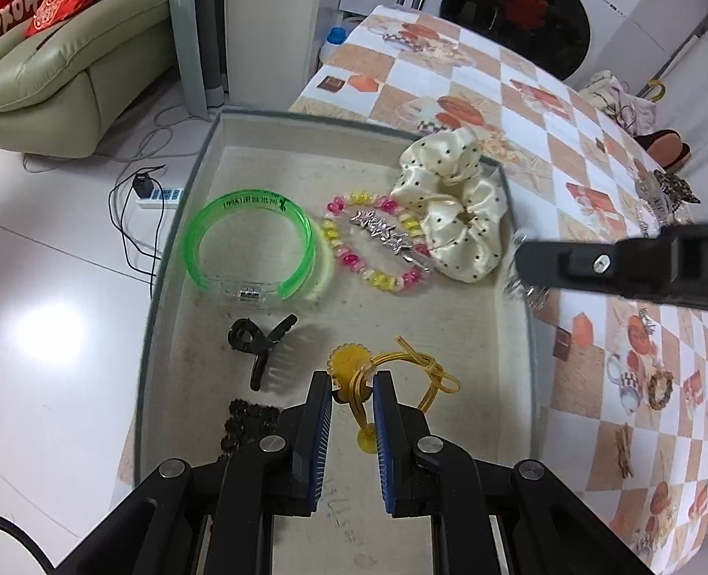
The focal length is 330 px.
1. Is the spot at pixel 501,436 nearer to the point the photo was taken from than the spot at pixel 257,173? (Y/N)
Y
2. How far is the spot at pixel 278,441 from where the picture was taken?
about 0.077 metres
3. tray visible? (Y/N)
Y
